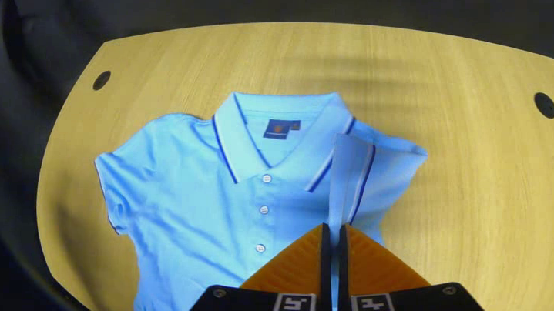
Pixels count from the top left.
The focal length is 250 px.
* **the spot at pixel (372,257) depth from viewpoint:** 106 millimetres
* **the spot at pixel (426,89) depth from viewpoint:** 272 millimetres
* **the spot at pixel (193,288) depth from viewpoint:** 232 millimetres
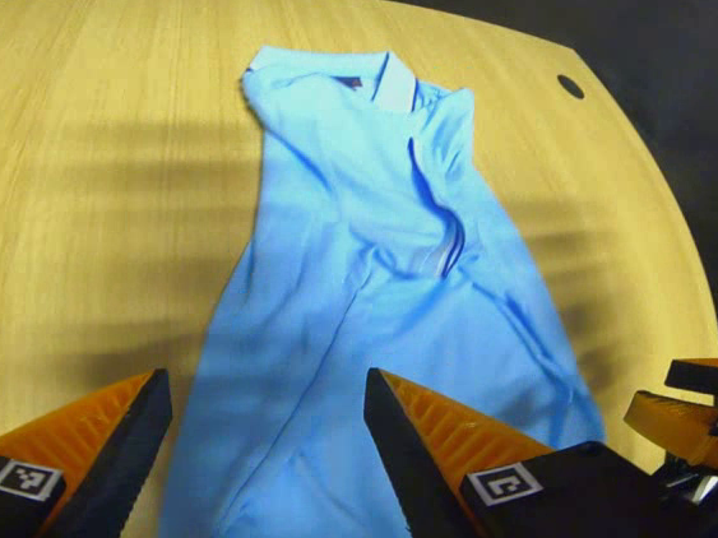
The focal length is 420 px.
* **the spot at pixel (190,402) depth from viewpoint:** 218 millimetres
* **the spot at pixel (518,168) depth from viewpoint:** 389 millimetres
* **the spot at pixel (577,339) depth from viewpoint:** 335 millimetres
